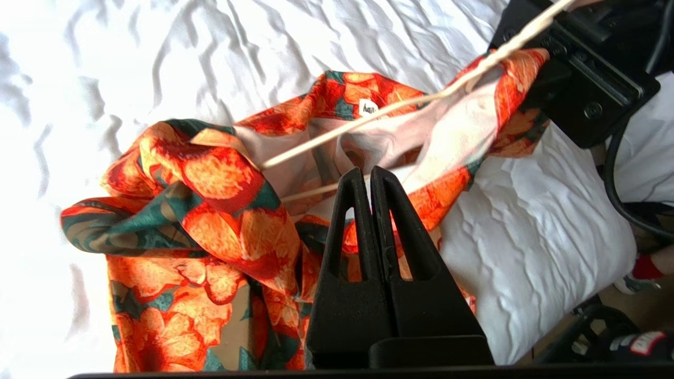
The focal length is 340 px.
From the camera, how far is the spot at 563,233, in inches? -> Around 21.3 inches.
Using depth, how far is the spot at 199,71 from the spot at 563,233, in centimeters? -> 58.5 centimeters or so.
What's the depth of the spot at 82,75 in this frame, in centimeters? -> That's 38.2 centimeters.
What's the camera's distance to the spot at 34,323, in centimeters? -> Approximately 30.7 centimeters.
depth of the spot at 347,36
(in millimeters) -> Around 507 millimeters.
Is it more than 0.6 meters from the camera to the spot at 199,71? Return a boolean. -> false
